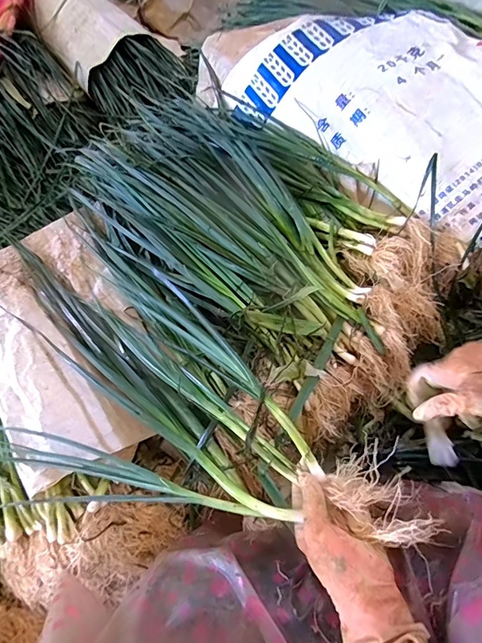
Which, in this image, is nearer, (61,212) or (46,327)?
(46,327)

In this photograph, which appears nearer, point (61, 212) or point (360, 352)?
point (360, 352)

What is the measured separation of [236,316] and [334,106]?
0.448 meters

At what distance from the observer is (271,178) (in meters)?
0.672

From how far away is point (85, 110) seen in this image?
1.193 meters

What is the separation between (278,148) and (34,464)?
69.7 centimetres

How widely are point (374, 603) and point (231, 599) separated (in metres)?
0.138

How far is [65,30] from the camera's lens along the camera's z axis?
3.933 feet

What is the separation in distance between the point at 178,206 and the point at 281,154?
0.240 metres

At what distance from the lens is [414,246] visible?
606 mm

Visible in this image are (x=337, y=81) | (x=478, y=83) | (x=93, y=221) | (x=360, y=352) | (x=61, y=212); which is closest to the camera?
(x=360, y=352)

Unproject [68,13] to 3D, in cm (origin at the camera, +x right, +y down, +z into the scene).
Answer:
(-55.2, -98.7, 121.3)

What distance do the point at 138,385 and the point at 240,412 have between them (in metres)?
0.174

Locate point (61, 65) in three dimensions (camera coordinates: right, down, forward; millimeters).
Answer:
(-601, -859, 1267)

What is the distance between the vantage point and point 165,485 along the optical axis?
0.459 metres

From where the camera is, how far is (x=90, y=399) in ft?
2.069

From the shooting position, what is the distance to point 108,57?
46.48 inches

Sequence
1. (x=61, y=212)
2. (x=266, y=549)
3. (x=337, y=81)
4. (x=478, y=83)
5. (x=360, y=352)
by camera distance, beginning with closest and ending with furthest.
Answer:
(x=266, y=549) < (x=360, y=352) < (x=478, y=83) < (x=337, y=81) < (x=61, y=212)

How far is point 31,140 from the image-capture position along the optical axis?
3.705ft

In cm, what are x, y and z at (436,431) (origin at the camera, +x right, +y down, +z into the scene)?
(21.7, 12.2, 42.1)

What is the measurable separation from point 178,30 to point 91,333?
5.012 feet

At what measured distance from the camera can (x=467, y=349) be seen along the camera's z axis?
383 mm

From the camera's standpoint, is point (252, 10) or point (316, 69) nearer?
point (316, 69)
